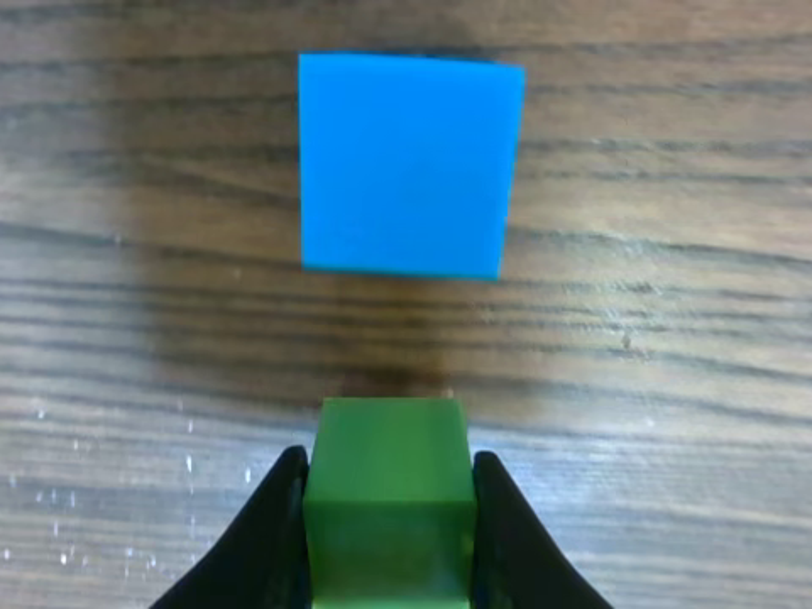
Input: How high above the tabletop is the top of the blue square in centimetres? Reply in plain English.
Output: It reaches 2.7 cm.
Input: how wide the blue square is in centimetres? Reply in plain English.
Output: Somewhere near 2.6 cm.
